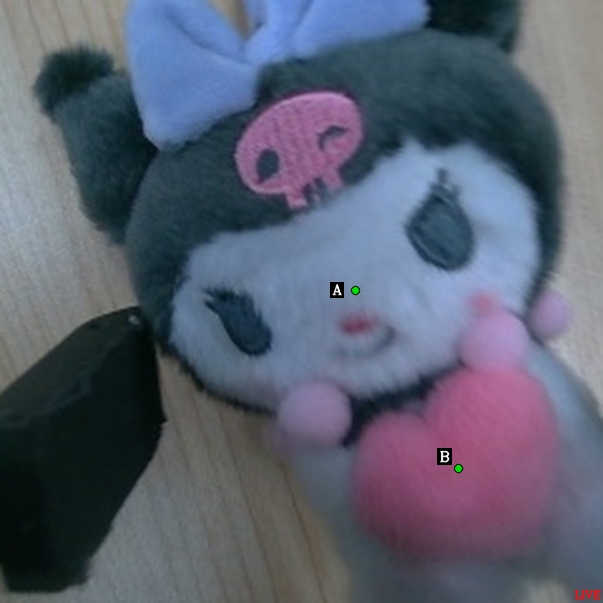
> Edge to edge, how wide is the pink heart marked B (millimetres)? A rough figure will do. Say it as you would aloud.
Twenty-four millimetres
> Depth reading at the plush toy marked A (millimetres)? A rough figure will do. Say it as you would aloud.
Sixty-nine millimetres
